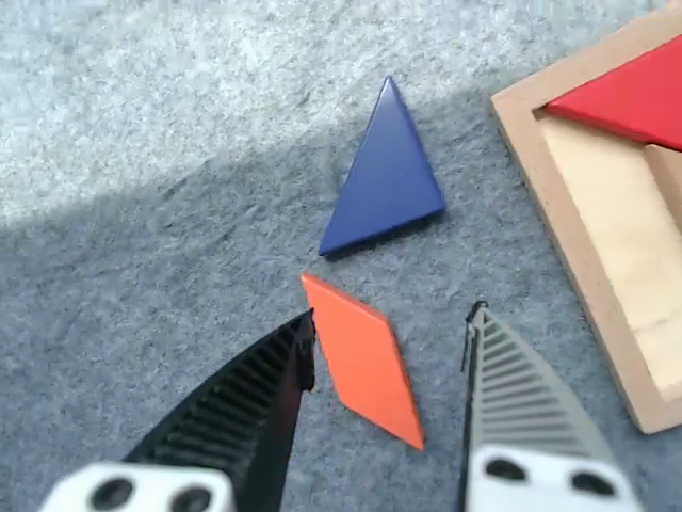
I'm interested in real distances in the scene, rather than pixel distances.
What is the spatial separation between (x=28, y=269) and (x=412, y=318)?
0.512ft

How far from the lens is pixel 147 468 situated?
7.5 cm

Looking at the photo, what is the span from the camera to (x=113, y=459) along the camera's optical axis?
202 millimetres

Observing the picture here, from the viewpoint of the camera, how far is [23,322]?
0.200 metres

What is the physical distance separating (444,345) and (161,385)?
0.113 meters

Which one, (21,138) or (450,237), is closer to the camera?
(450,237)

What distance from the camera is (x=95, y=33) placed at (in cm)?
17.9

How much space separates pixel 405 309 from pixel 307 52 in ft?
0.318

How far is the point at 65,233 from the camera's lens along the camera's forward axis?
0.630 feet

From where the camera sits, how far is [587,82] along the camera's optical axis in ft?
0.484

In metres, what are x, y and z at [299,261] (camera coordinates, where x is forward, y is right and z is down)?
(0.178, -0.015, 0.002)

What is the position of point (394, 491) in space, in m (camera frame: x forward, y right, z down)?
(0.184, 0.021, 0.089)

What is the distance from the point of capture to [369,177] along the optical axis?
0.528 ft

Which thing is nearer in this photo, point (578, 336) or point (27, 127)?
point (578, 336)

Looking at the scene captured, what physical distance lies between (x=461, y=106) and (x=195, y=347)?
0.436 ft

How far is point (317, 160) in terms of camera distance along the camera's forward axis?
0.172 metres

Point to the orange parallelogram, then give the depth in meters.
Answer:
(363, 357), 0.168 meters
